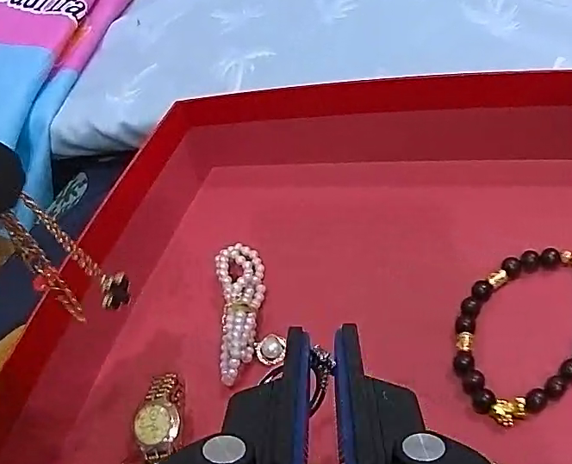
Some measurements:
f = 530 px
Range to point (351, 398)?
1) 9.5 cm
2) 3.3 cm
3) 1.9 cm
4) 5.6 cm
1
Range to point (76, 208)?
1) 34.9 cm
2) 99.8 cm
3) 168.7 cm
4) 59.0 cm
1
Range to point (107, 380)?
1) 49.4 cm
2) 23.1 cm
3) 225.3 cm
4) 105.5 cm
2
Range to point (495, 208)?
1) 11.2 cm
2) 3.0 cm
3) 5.9 cm
4) 21.6 cm
4
Range to point (242, 205)?
1) 27.6 cm
2) 55.5 cm
3) 13.8 cm
4) 6.9 cm
1
Range to point (481, 343)?
1) 18.0 cm
2) 32.9 cm
3) 9.8 cm
4) 60.3 cm
1
